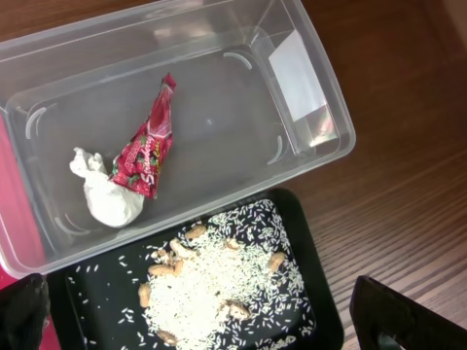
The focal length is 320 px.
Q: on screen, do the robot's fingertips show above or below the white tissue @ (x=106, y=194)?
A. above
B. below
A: B
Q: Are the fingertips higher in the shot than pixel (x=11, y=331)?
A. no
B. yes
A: B
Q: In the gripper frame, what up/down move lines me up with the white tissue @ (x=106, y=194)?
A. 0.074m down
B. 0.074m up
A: A
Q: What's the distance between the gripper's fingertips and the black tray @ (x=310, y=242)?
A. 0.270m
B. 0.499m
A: A
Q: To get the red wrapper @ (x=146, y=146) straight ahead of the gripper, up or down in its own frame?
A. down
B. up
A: A
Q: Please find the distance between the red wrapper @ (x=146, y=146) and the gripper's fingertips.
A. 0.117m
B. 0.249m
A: B
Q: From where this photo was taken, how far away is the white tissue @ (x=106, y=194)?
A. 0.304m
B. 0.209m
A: A
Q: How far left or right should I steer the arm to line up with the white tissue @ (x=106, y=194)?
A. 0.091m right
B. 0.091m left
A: B
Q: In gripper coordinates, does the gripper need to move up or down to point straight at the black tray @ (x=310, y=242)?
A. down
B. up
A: A
